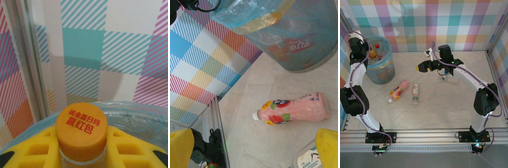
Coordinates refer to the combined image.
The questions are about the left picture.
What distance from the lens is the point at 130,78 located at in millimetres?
310

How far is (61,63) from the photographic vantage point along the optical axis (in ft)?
1.087

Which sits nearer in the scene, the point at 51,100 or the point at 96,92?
the point at 96,92

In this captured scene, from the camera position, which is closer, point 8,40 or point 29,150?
point 29,150

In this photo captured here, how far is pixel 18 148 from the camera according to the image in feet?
0.210

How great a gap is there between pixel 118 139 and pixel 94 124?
15 mm

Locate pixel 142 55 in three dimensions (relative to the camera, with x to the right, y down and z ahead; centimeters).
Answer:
(11.6, -5.7, 27.5)

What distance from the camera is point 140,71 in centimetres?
29.5

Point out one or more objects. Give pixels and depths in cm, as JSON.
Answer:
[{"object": "orange-capped bottle", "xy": [81, 126], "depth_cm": 7.5}]

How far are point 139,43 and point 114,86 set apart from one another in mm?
112

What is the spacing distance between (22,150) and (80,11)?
0.843 feet

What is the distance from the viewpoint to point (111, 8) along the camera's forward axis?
24.2cm

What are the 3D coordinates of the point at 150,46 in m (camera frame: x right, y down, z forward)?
(0.126, -0.072, 0.262)

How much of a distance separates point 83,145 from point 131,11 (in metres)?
0.246

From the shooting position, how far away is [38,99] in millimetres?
382

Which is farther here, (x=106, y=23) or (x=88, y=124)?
(x=106, y=23)

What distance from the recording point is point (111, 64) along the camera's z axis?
0.303m

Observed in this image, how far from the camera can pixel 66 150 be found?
0.229 ft
